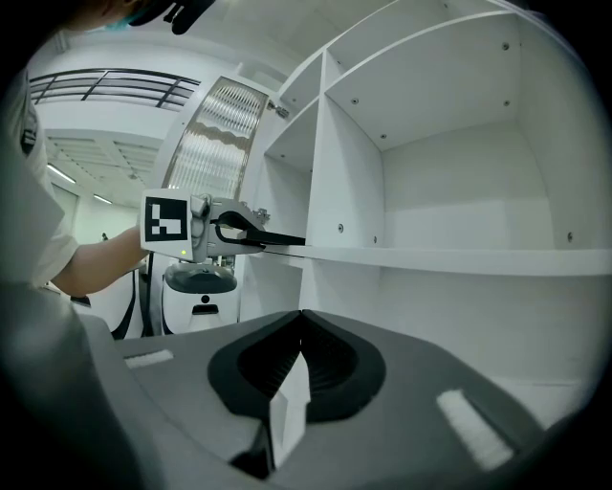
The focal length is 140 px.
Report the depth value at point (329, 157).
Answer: 21.3 cm
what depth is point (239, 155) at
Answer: 39.0 cm
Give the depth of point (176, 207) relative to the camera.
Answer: 14.1 cm
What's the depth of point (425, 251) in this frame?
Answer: 8.8 cm
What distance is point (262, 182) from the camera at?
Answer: 43.7 cm
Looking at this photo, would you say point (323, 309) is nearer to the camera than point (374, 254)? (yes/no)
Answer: no
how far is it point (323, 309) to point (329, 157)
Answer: 23.5 cm
